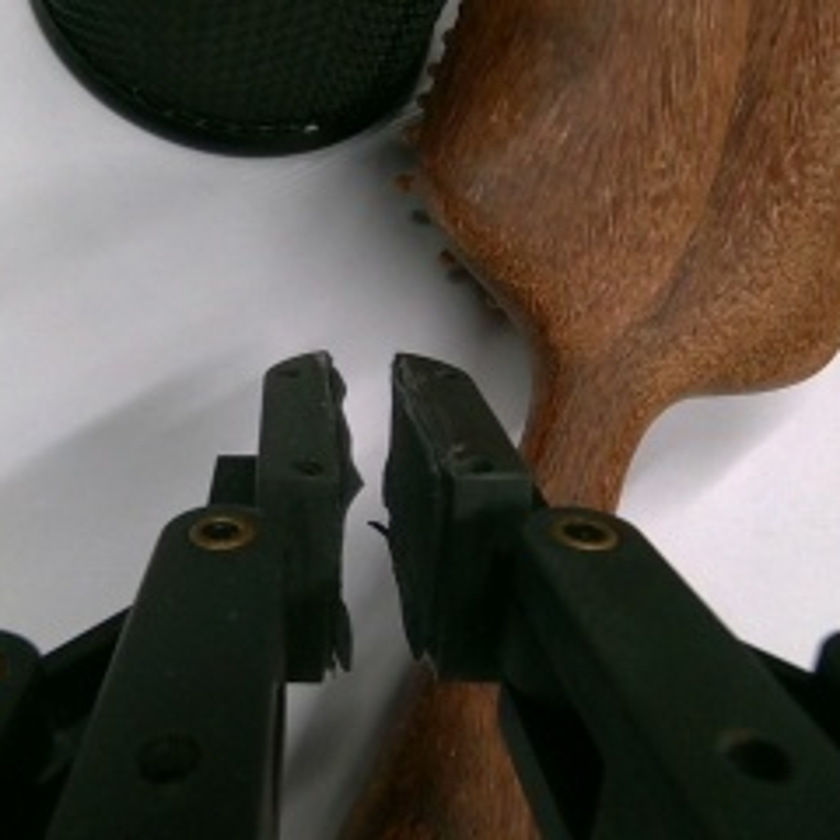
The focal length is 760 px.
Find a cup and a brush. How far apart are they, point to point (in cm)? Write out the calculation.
Cup: at (246, 61), depth ~ 12.6 cm
Brush: at (687, 194), depth ~ 11.6 cm
Gap across the image ~ 7.3 cm
Depth gap = 12.6 - 11.6 = 1.0 cm
Distance = sqrt(gap across the image**2 + depth gap**2) = sqrt(7.3**2 + 1.0**2) = 7.4 cm
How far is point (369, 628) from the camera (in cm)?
13.0
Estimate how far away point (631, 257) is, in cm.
11.5
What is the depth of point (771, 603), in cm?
14.7
